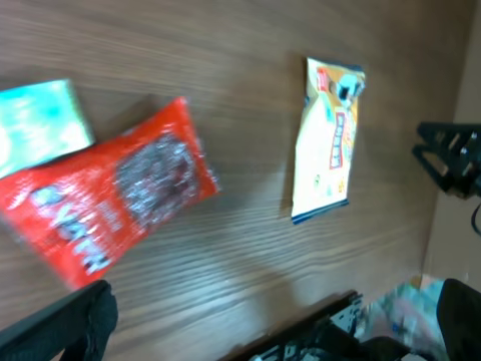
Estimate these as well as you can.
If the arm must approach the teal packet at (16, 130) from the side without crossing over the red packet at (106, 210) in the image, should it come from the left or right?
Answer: left
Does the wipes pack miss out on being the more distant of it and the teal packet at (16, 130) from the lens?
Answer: no
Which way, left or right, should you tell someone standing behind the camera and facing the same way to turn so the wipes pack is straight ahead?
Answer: right
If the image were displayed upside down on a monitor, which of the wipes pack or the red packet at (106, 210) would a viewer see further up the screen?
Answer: the red packet
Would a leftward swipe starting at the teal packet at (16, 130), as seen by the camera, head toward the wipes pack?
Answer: no
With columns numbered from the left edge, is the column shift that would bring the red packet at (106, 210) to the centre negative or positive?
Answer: positive
